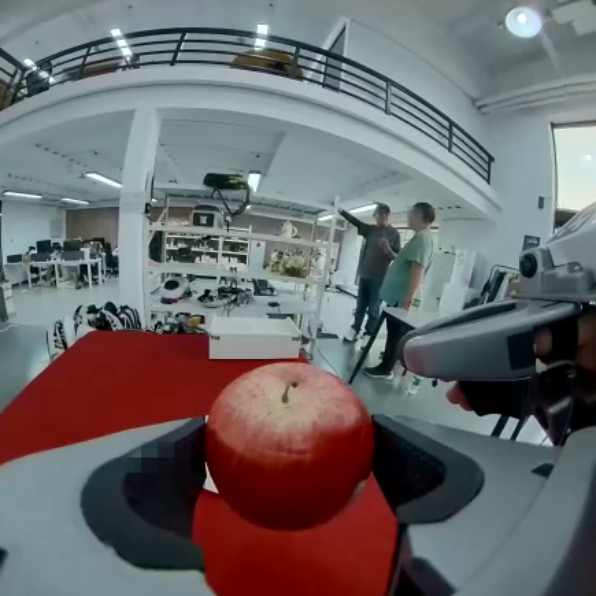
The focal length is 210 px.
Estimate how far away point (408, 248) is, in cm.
158.9
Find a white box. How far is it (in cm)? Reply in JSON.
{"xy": [236, 339], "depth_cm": 52.6}
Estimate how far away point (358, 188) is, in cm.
391.3
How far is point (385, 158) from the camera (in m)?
2.02
